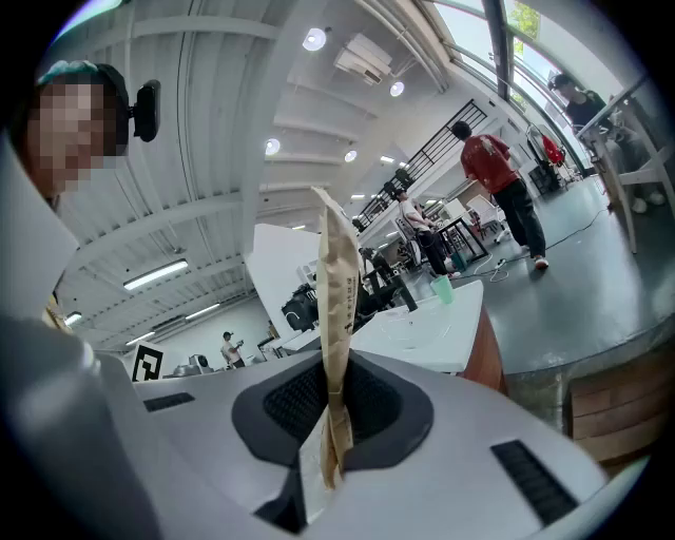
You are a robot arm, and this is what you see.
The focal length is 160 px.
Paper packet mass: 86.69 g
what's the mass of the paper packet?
The paper packet's mass is 86.69 g.

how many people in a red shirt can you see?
There is one person in a red shirt.

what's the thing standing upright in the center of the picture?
A brown paper packet

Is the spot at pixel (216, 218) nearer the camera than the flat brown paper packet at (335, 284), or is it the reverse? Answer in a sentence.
The nearer one is the flat brown paper packet at (335, 284).

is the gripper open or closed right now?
It's closed, pinching the item between its black fingers.

